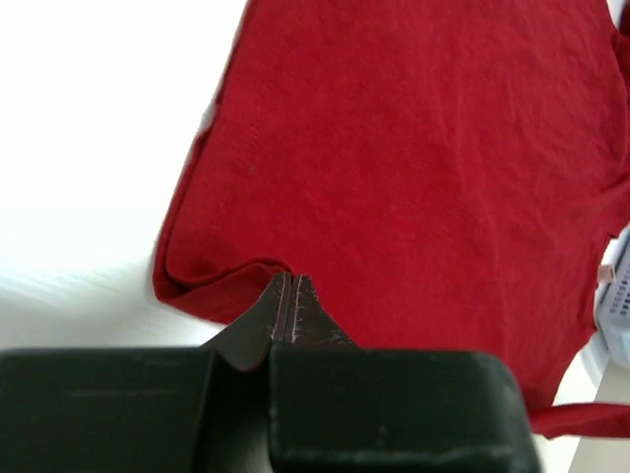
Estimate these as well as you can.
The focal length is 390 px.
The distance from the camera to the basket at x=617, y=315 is 589mm.
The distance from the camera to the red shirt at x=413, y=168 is 265mm.
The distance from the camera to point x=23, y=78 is 134mm.
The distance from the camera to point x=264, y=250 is 207mm.
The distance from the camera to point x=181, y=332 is 188mm.
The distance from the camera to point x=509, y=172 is 351mm.
